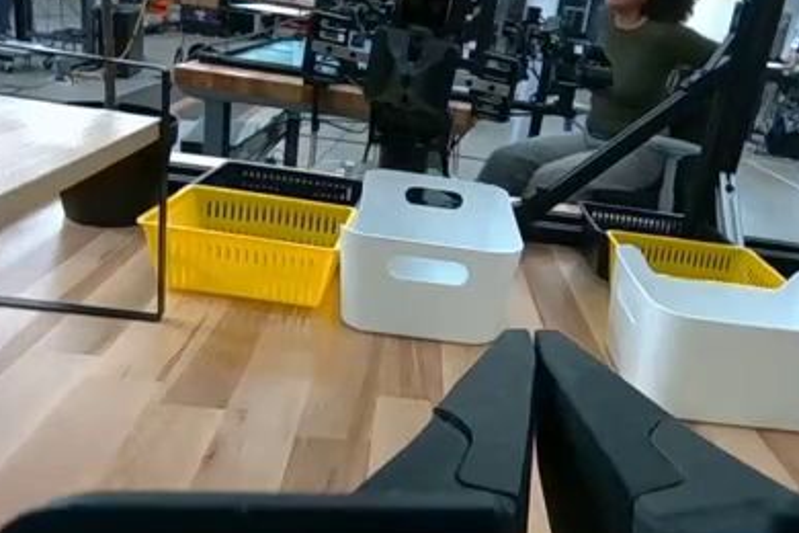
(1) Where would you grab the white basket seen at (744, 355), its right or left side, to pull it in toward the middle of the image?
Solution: Left.
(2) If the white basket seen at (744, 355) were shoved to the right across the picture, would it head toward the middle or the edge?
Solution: The edge.
